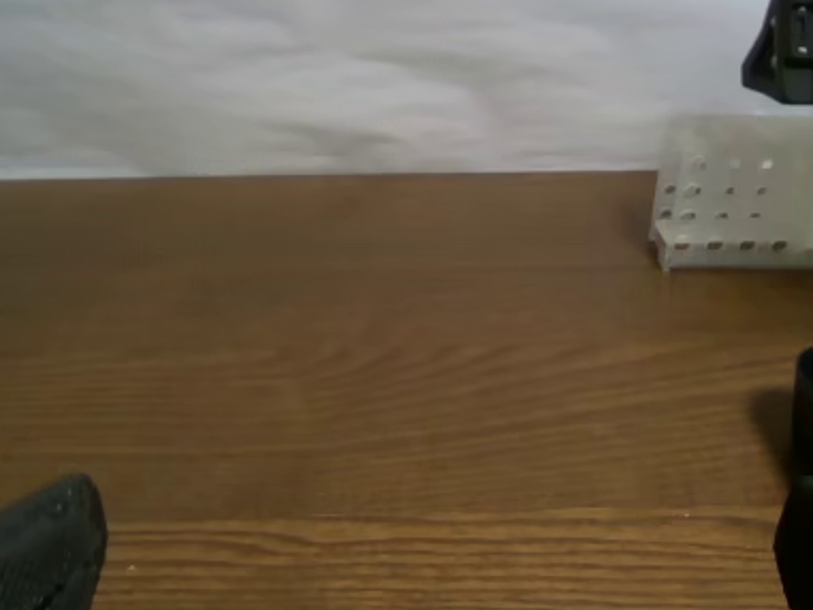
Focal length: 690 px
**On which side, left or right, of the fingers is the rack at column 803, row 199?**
Right for the rack at column 803, row 199.

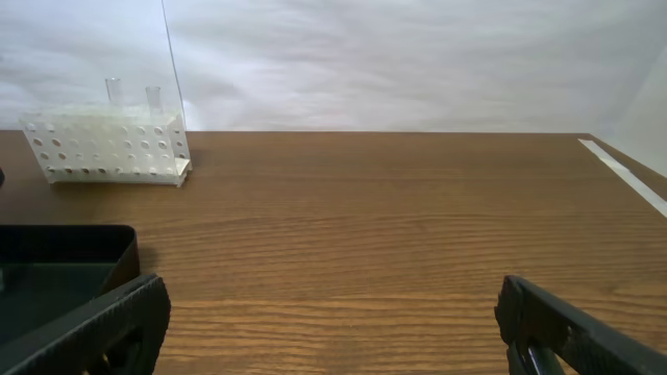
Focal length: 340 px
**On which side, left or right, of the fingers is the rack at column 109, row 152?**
Left for the rack at column 109, row 152.

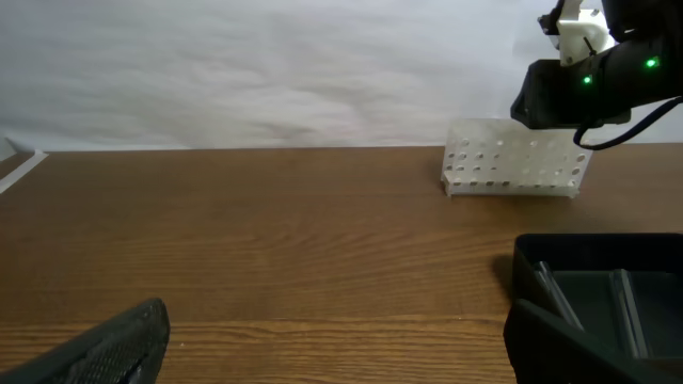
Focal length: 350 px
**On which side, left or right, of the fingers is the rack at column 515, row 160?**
Right for the rack at column 515, row 160.

